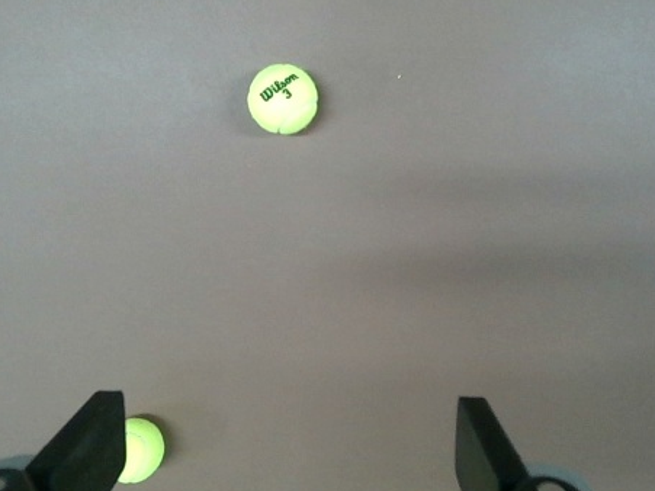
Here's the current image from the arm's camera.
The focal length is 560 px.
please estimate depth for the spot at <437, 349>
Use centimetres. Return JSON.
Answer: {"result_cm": 64.7}
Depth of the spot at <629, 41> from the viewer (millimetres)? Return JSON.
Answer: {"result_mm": 575}
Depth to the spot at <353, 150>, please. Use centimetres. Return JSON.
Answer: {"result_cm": 59.5}
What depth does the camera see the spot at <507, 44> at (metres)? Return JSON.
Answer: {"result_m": 0.573}
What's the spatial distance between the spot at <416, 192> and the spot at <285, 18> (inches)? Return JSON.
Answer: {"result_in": 9.0}
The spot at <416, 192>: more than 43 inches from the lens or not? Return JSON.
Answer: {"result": false}
